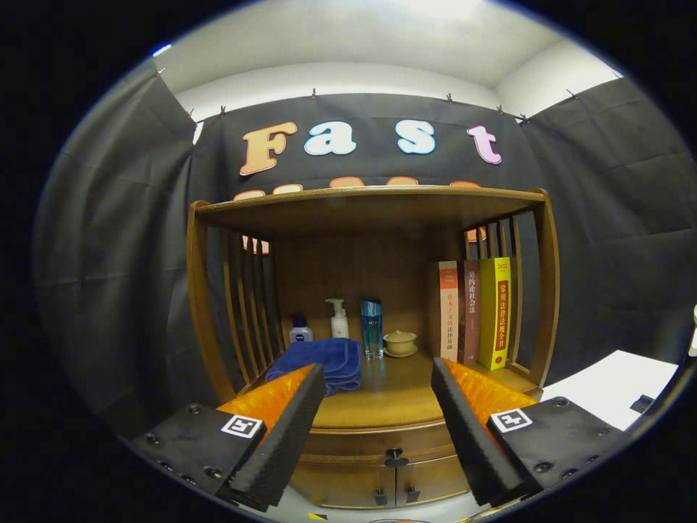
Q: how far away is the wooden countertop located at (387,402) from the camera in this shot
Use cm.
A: about 34.3 centimetres
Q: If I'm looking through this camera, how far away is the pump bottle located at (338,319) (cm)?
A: about 59.6 centimetres
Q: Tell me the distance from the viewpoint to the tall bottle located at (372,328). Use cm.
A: about 57.6 centimetres
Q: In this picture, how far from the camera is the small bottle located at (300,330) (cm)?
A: about 59.1 centimetres
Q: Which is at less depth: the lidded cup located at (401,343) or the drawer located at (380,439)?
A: the drawer
